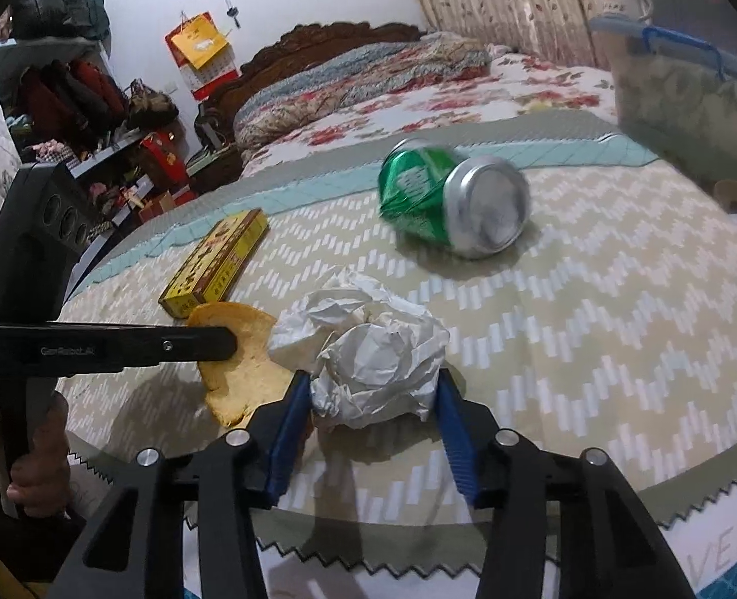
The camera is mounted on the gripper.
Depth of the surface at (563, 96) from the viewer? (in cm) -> I'd estimate 64.7 centimeters.
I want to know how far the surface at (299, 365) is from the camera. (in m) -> I'd say 0.124 meters.
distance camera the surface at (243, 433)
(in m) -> Looks like 0.076 meters.
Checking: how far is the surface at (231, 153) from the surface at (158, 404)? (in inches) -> About 75.3 inches apart.
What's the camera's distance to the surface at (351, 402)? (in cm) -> About 10.8 centimeters.
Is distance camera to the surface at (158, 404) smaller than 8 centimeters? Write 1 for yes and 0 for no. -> 0
